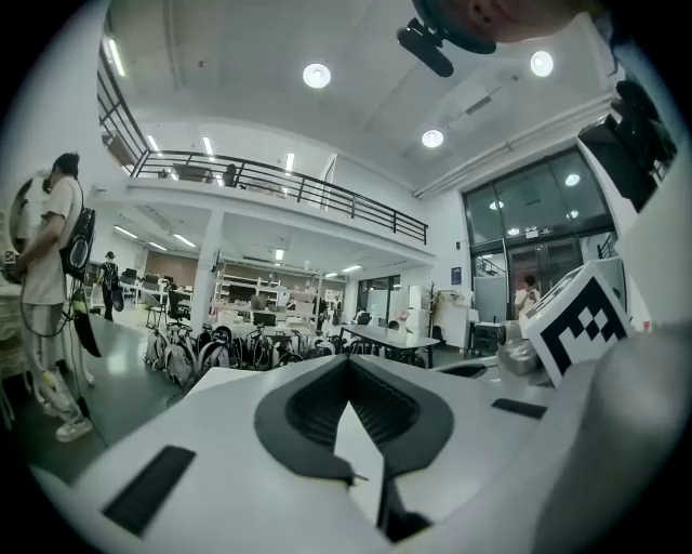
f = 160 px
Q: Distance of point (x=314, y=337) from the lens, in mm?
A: 2750mm
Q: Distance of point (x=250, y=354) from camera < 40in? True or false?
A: false
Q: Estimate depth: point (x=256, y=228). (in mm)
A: 3162mm
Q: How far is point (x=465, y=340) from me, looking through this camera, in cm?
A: 313.9cm
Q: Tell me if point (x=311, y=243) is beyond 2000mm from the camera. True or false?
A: true
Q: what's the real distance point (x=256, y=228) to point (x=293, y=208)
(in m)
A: 1.040m
